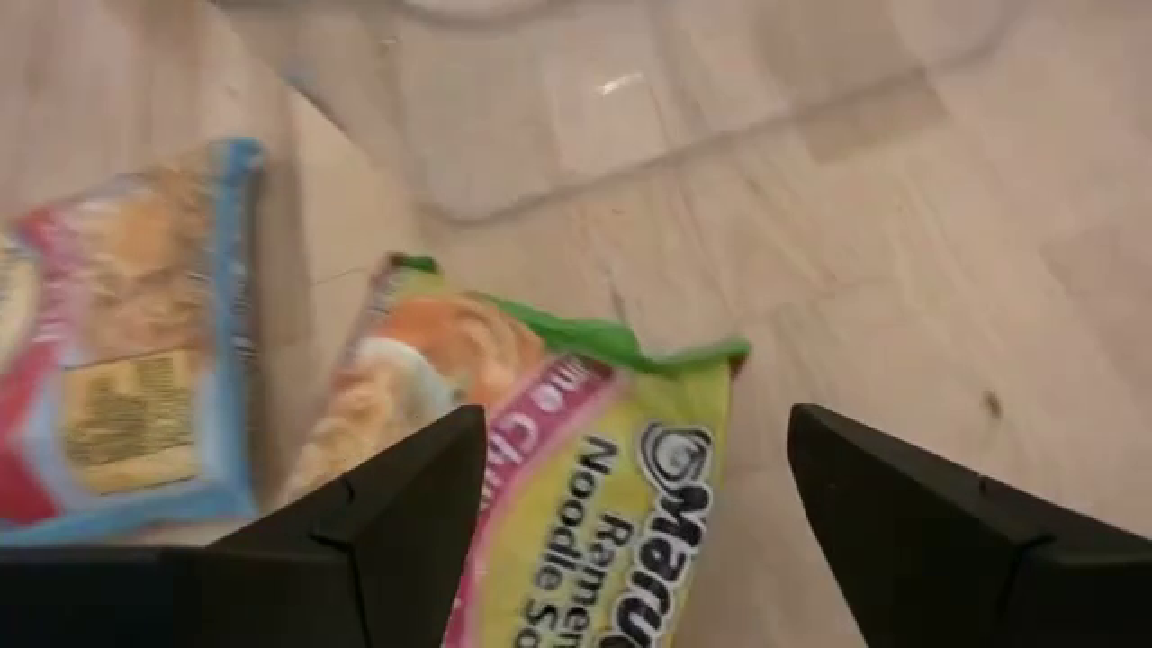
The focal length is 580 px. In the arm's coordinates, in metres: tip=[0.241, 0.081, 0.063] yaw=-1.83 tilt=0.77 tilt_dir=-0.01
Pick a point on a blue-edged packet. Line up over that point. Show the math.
Blue-edged packet: at (125, 360)
Going straight down, the gripper lands at: (660, 461)
Error right in the picture ≈ -0.164 m
Error up in the picture ≈ 0.033 m
Picture right, in the arm's axes = (cos(yaw), sin(yaw)) = (cos(-1.83), sin(-1.83)) = (-0.256, -0.967)
Picture up, in the arm's axes = (-sin(yaw), cos(yaw)) = (0.967, -0.256)
Move = error right * picture right + error up * picture up = -0.164 * (-0.256, -0.967) + 0.033 * (0.967, -0.256) = (0.074, 0.150) m
Target = tip + move = (0.241, 0.081) + (0.074, 0.150) = (0.315, 0.231) m
Distance to move = sqrt(0.074^2 + 0.150^2) = 0.167 m
Already lined up (within 0.02 m)? 0.167 >= 0.02, so no
